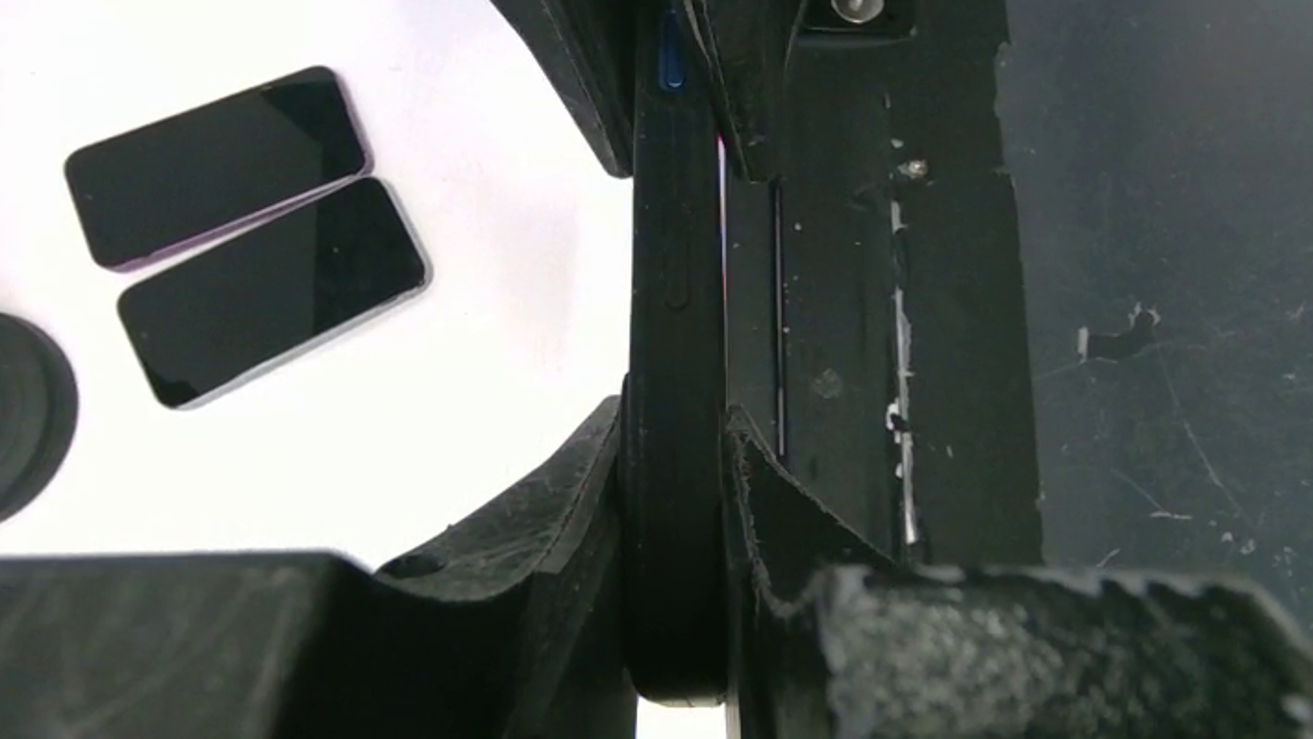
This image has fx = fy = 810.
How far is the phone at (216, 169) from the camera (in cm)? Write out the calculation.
Actual span ~ 14.7 cm
Endpoints: (80, 217), (354, 121)
Span in the image = sqrt((354 - 80)**2 + (217 - 121)**2) = 290 px
Depth = focal length * actual span / span in the image = 810 * 14.7 / 290 = 41.1 cm
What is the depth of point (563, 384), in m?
0.416
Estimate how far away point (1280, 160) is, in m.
0.463
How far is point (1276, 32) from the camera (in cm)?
48.1
